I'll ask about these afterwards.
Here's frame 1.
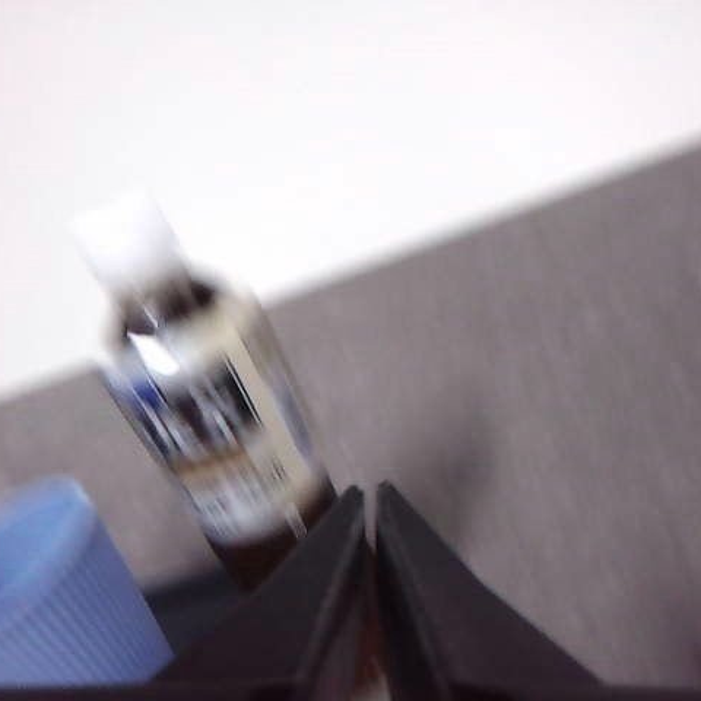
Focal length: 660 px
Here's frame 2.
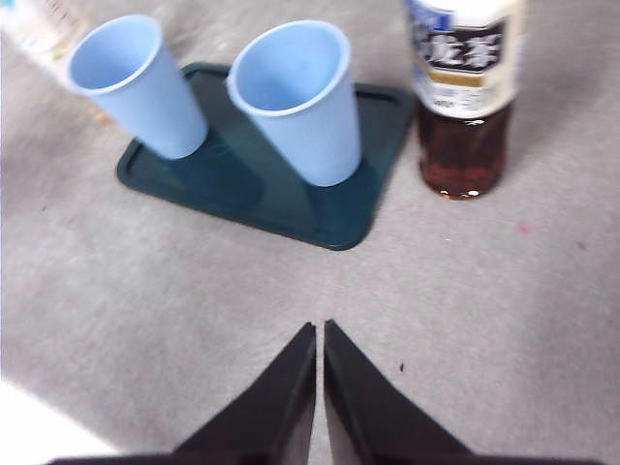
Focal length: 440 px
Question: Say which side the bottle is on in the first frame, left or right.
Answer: left

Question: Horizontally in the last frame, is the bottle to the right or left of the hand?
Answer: right

